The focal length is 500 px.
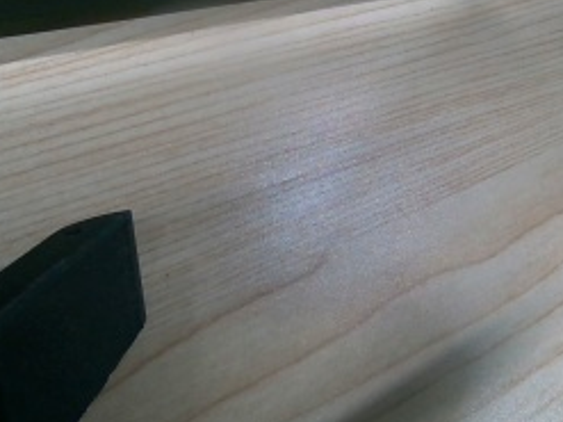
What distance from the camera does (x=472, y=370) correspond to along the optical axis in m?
0.118

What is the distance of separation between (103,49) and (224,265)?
7.7 cm

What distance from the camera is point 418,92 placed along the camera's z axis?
0.167 metres

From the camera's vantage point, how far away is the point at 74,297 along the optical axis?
0.235 feet

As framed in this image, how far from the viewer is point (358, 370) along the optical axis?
0.113 metres

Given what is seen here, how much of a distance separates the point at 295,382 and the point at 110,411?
0.037 metres

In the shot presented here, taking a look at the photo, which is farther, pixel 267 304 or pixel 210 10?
pixel 210 10

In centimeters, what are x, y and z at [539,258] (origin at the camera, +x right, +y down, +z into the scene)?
(7.6, 1.4, 14.0)

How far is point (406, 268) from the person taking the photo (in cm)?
12.9

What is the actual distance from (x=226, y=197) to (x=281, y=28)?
2.86 inches

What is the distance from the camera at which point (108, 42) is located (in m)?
0.150

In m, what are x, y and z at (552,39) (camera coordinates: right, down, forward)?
(0.119, -0.075, 0.204)

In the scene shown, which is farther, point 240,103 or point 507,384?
point 240,103

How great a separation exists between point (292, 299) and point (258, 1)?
0.111 metres

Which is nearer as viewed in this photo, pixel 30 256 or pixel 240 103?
pixel 30 256

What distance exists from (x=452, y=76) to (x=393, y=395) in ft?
0.389

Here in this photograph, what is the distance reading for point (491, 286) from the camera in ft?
0.433

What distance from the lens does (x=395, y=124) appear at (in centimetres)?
15.7

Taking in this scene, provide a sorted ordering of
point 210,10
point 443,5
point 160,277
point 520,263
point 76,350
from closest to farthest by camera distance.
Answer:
point 76,350
point 160,277
point 520,263
point 210,10
point 443,5

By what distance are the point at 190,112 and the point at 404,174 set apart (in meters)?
0.065

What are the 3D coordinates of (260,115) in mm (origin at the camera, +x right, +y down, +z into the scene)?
(-6, -28, 147)

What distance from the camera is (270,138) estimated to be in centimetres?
14.3

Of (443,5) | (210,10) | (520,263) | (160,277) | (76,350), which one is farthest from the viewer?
(443,5)
